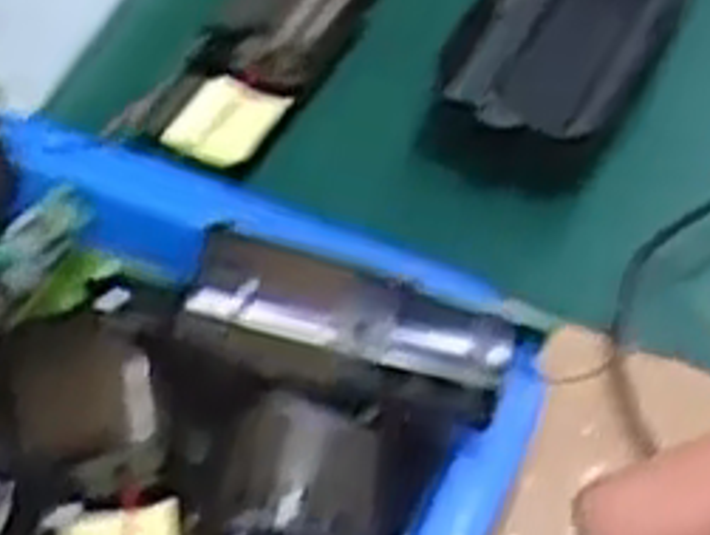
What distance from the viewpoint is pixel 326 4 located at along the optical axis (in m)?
0.534

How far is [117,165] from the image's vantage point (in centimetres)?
48.1

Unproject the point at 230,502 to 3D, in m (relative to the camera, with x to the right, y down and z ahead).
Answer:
(-0.029, 0.055, 0.432)

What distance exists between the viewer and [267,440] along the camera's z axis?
42.9 centimetres

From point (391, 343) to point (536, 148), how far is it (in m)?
0.092

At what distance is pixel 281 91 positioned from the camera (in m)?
0.533

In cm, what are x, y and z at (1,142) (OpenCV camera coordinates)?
(-9.1, -3.2, 47.8)

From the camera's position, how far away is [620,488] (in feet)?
1.105

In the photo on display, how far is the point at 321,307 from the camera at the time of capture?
44.0 centimetres

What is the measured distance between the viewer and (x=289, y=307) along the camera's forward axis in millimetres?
432

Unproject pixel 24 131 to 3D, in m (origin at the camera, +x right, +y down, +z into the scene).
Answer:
(-0.085, -0.035, 0.480)

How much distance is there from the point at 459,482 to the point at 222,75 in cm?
16.7

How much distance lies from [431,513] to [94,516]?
0.077 m

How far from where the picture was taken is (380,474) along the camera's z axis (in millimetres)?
430

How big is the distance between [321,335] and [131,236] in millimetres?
78

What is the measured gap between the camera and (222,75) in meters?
0.540
